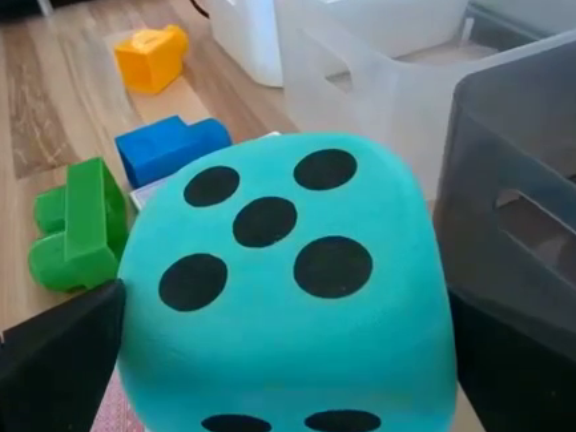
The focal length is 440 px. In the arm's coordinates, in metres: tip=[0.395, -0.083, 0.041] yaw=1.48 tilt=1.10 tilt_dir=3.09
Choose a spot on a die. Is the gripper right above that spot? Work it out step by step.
Die: pixel (285, 310)
Spot straight below the gripper: (284, 301)
Error right in the picture ≈ -0.001 m
Error up in the picture ≈ -0.008 m
Picture right, in the arm's axes = (cos(yaw), sin(yaw)) = (cos(1.48), sin(1.48)) = (0.091, 0.996)
Picture up, in the arm's axes = (-sin(yaw), cos(yaw)) = (-0.996, 0.091)
Move = error right × picture right + error up × picture up = -0.001 × (0.091, 0.996) + (-0.008) × (-0.996, 0.091) = (0.008, -0.002) m
Target = tip + move = (0.395, -0.083) + (0.008, -0.002) = (0.403, -0.085) m
Length of the move = √(0.008² + (-0.002)²) = 0.008 m
Lined up (within 0.02 m)? 0.008 < 0.02, so yes
